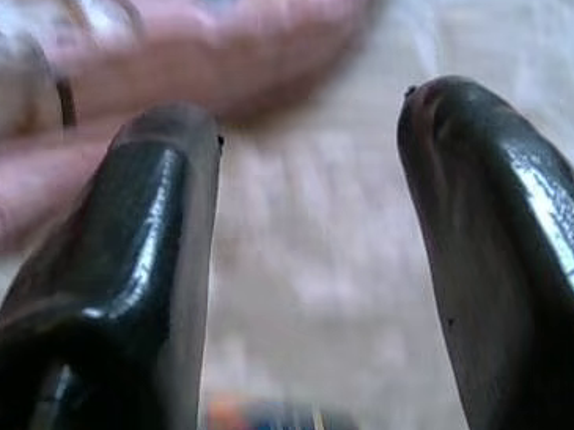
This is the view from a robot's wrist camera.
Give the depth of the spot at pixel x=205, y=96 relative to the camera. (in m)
around 0.489 m
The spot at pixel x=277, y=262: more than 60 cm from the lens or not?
nope
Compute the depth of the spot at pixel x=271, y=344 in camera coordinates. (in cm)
around 39.2 cm
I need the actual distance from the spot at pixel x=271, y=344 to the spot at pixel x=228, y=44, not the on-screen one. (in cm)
around 22.6 cm
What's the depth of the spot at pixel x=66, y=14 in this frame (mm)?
around 577 mm
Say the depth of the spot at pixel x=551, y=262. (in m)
around 0.060 m
